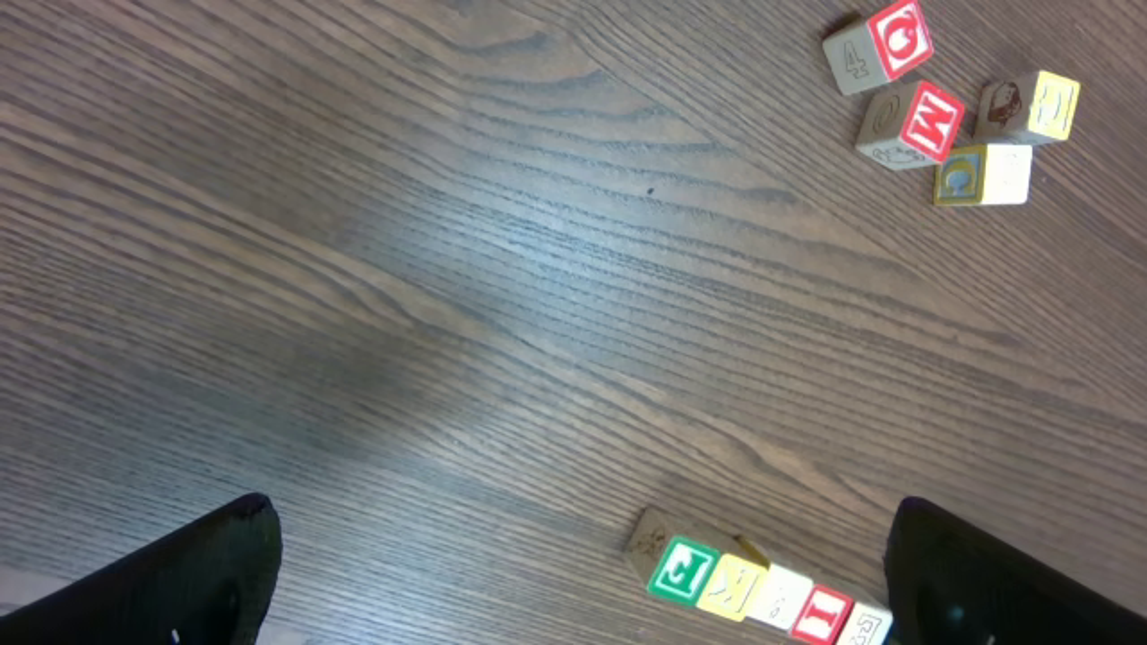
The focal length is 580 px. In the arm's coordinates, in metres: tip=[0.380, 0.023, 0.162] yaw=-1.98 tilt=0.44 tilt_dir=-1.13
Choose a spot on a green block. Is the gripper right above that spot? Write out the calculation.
Green block: pixel (687, 565)
Spot straight below the gripper: (458, 352)
Offset right in the picture ≈ 0.101 m
Offset up in the picture ≈ -0.100 m
Picture right, in the arm's axes = (cos(yaw), sin(yaw)) = (cos(-1.98), sin(-1.98)) = (-0.398, -0.917)
Picture up, in the arm's axes = (-sin(yaw), cos(yaw)) = (0.917, -0.398)
Move = offset right × picture right + offset up × picture up = 0.101 × (-0.398, -0.917) + (-0.100) × (0.917, -0.398) = (-0.132, -0.053) m
Goal = tip + move = (0.380, 0.023) + (-0.132, -0.053) = (0.248, -0.030) m
Distance to move = √((-0.132)² + (-0.053)²) = 0.142 m
Lined up (within 0.02 m)? 0.142 ≥ 0.02, so no
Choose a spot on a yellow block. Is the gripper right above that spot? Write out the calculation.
Yellow block: pixel (739, 576)
Spot straight below the gripper: (458, 352)
Offset right in the picture ≈ 0.130 m
Offset up in the picture ≈ -0.111 m
Picture right, in the arm's axes = (cos(yaw), sin(yaw)) = (cos(-1.98), sin(-1.98)) = (-0.398, -0.917)
Picture up, in the arm's axes = (-sin(yaw), cos(yaw)) = (0.917, -0.398)
Move = offset right × picture right + offset up × picture up = 0.130 × (-0.398, -0.917) + (-0.111) × (0.917, -0.398) = (-0.154, -0.075) m
Goal = tip + move = (0.380, 0.023) + (-0.154, -0.075) = (0.226, -0.052) m
Distance to move = √((-0.154)² + (-0.075)²) = 0.171 m
Lined up (within 0.02 m)? 0.171 ≥ 0.02, so no
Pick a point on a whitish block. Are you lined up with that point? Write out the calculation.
Whitish block: pixel (1029, 104)
Spot straight below the gripper: (458, 352)
Offset right in the picture ≈ 0.286 m
Offset up in the picture ≈ 0.123 m
Picture right, in the arm's axes = (cos(yaw), sin(yaw)) = (cos(-1.98), sin(-1.98)) = (-0.398, -0.917)
Picture up, in the arm's axes = (-sin(yaw), cos(yaw)) = (0.917, -0.398)
Move = offset right × picture right + offset up × picture up = 0.286 × (-0.398, -0.917) + 0.123 × (0.917, -0.398) = (-0.001, -0.311) m
Goal = tip + move = (0.380, 0.023) + (-0.001, -0.311) = (0.379, -0.288) m
Distance to move = √((-0.001)² + (-0.311)²) = 0.311 m
Lined up (within 0.02 m)? 0.311 ≥ 0.02, so no
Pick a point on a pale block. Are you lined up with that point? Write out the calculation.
Pale block: pixel (909, 128)
Spot straight below the gripper: (458, 352)
Offset right in the picture ≈ 0.207 m
Offset up in the picture ≈ 0.105 m
Picture right, in the arm's axes = (cos(yaw), sin(yaw)) = (cos(-1.98), sin(-1.98)) = (-0.398, -0.917)
Picture up, in the arm's axes = (-sin(yaw), cos(yaw)) = (0.917, -0.398)
Move = offset right × picture right + offset up × picture up = 0.207 × (-0.398, -0.917) + 0.105 × (0.917, -0.398) = (0.014, -0.232) m
Goal = tip + move = (0.380, 0.023) + (0.014, -0.232) = (0.394, -0.209) m
Distance to move = √(0.014² + (-0.232)²) = 0.232 m
Lined up (within 0.02 m)? 0.232 ≥ 0.02, so no
